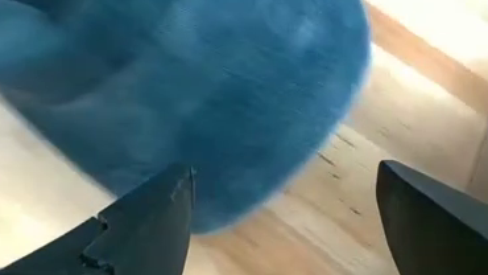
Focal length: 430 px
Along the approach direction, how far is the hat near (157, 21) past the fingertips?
61 millimetres
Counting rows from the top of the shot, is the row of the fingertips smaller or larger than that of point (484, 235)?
smaller
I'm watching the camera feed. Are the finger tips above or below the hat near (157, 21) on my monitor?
below
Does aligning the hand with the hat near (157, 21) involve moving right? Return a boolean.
false
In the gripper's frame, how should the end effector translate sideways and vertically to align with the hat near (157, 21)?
45 millimetres to the left, then 29 millimetres up
